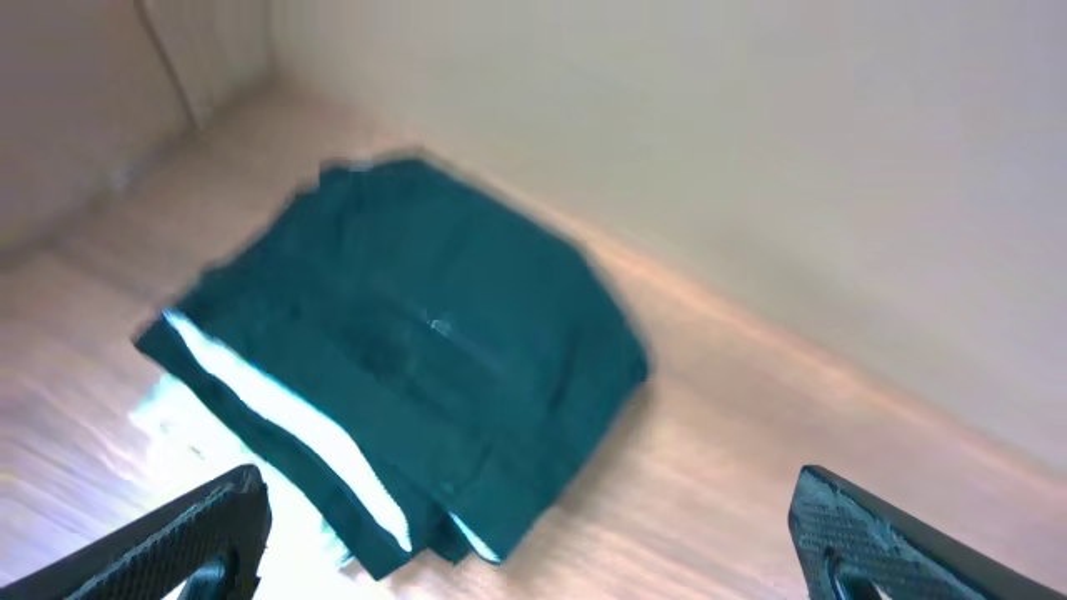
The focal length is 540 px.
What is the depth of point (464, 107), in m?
0.497
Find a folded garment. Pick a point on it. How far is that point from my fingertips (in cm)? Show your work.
Where the fingertips would meet: at (529, 492), depth ≈ 9.5 cm
Folded garment: at (419, 367), depth ≈ 36.7 cm
Forward = object depth - fingertip depth = 36.7 - 9.5 = 27.2 cm
Right of the fingertips ≈ -7.7 cm
Down from the fingertips ≈ 1.1 cm
Distance = √(forward² + right² + down²) = √(27.2² + (-7.7)² + 1.1²) = 28.3 cm
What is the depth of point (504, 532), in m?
0.315
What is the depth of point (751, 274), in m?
0.481
